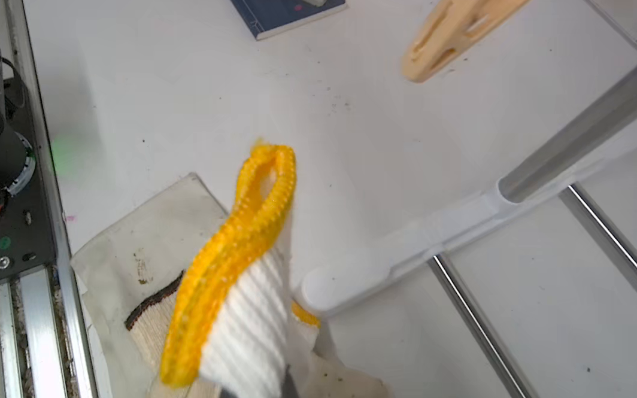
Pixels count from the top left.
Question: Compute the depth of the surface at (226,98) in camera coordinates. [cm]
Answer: 41.9 centimetres

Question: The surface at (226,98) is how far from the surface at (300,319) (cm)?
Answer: 22.9 centimetres

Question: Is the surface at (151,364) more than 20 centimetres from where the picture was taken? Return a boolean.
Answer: True

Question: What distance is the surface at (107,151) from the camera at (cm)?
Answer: 36.6 centimetres

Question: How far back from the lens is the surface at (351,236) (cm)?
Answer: 38.6 centimetres

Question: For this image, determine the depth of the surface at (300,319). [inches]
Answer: 12.4 inches

